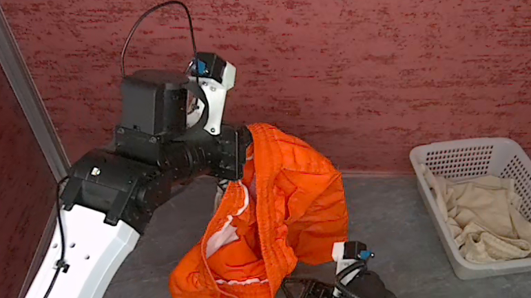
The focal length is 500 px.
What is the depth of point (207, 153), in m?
0.590
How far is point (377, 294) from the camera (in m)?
0.666
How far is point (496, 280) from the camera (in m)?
1.052
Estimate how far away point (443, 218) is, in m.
1.028
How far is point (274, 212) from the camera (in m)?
0.802
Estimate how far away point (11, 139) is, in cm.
104.5
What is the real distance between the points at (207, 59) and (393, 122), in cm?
64.8
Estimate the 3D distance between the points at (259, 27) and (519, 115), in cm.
62.5
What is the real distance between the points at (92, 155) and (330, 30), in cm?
63.8
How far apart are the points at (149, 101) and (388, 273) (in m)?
0.715
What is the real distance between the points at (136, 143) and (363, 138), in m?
0.766
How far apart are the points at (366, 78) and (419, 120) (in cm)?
17.3
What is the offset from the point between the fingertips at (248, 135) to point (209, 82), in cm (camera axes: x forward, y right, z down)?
-11.4, -3.9, -4.1
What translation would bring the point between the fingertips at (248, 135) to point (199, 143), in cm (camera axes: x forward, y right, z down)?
-12.0, -4.9, 3.1
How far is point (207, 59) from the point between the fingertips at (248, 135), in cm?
14.2
